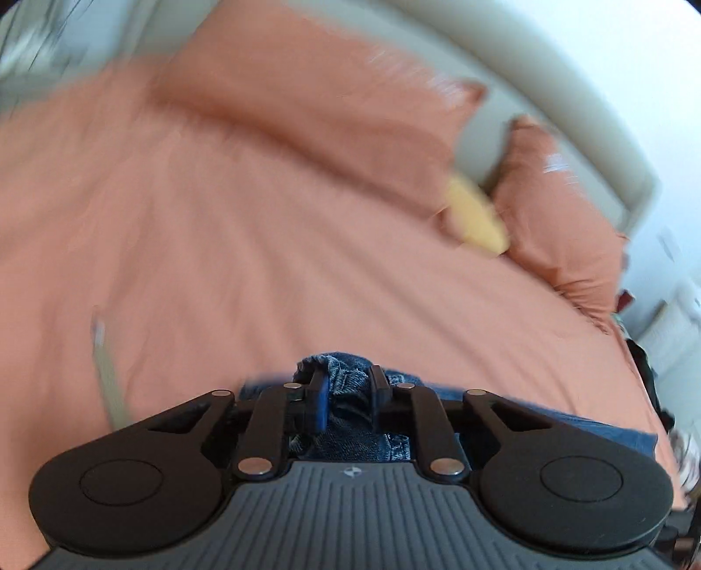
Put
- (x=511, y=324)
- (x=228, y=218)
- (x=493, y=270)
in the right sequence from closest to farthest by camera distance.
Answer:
1. (x=228, y=218)
2. (x=511, y=324)
3. (x=493, y=270)

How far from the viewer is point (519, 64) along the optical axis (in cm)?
64.2

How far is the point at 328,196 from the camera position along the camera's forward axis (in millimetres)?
473

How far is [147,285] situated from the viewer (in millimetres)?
226

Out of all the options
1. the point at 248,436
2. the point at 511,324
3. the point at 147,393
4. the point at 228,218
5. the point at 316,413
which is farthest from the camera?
the point at 511,324

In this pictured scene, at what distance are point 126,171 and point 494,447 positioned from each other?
16.22 inches

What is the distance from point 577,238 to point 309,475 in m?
0.935

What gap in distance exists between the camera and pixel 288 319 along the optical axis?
28.3 centimetres

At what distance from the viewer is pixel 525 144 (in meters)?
0.717

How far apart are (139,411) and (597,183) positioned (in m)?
1.322

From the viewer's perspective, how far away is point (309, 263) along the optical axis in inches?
13.75

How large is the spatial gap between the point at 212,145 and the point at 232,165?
0.062 m

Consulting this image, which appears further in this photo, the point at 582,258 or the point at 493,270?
the point at 582,258

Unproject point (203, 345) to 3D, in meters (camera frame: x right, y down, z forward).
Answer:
(-0.112, 0.039, 0.222)

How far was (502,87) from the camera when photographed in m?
0.685

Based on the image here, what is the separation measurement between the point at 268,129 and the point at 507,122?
0.641 metres

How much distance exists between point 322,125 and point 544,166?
59.0cm

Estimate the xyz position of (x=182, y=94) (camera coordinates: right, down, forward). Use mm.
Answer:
(-304, -353, 436)

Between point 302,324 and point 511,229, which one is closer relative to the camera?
point 302,324

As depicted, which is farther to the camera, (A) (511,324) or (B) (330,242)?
(A) (511,324)

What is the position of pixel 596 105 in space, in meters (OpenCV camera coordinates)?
(0.783, -0.602, 0.689)

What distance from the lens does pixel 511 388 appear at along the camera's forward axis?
0.374 m

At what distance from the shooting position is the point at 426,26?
599 millimetres
